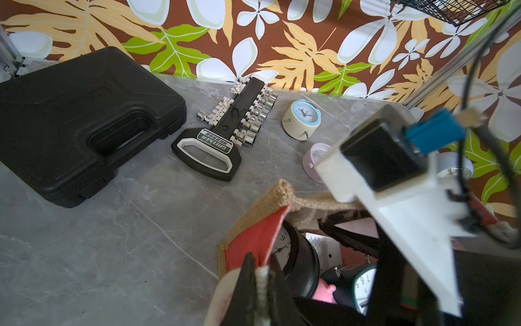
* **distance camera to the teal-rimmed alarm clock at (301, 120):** 0.42 m
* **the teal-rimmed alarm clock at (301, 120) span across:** 0.08 m
